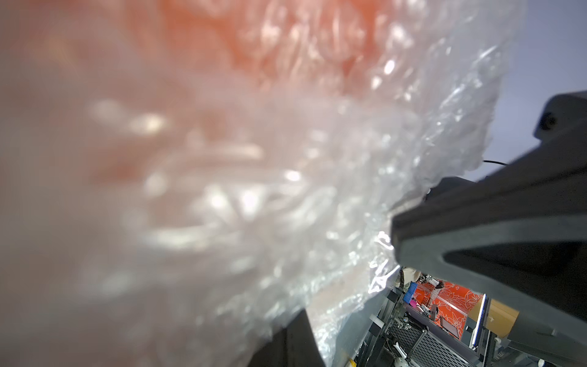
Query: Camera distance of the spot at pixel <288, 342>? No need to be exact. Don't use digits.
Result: six centimetres
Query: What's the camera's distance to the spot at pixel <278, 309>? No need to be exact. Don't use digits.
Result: eight centimetres
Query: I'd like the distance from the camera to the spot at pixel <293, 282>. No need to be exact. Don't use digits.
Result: seven centimetres
